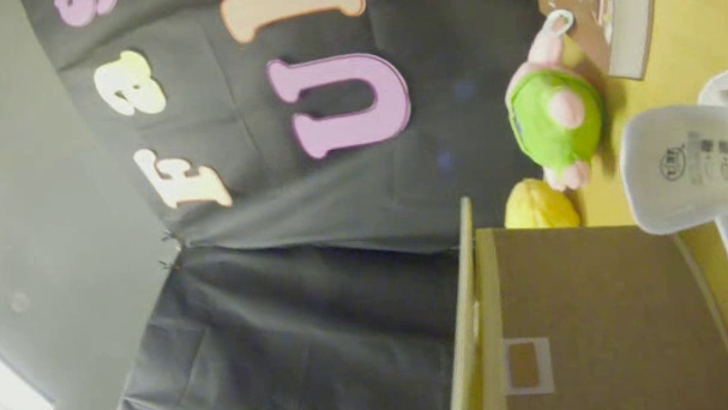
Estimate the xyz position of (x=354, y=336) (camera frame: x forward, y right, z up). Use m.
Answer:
(0.995, -0.029, -0.399)

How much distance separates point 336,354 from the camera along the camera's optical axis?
0.963 meters

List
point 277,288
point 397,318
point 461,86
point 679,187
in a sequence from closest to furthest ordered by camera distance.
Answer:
1. point 679,187
2. point 461,86
3. point 397,318
4. point 277,288

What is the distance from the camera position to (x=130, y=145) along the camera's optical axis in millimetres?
1178

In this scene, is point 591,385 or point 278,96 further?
point 278,96

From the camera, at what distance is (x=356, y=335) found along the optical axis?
997 millimetres

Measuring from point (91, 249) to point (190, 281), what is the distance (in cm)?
43.1

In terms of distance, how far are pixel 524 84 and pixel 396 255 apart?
33.64 inches

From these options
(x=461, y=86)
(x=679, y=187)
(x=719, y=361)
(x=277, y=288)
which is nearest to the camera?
(x=679, y=187)

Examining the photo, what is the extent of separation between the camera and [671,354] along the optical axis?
0.154 m

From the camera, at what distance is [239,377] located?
965 mm

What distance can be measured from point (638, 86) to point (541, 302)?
0.889ft

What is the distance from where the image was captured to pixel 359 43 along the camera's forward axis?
2.680 ft

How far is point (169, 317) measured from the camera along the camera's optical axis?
1211mm

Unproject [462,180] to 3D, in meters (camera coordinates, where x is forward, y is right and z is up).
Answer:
(1.025, 0.258, 0.080)

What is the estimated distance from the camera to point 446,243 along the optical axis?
1.194 m

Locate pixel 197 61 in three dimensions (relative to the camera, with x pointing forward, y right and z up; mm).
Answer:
(906, -432, 446)

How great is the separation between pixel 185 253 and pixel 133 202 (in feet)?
1.082

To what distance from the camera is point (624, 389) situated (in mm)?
146

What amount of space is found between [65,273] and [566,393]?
1.515m

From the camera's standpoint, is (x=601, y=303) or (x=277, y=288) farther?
(x=277, y=288)

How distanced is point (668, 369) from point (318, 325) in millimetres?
993
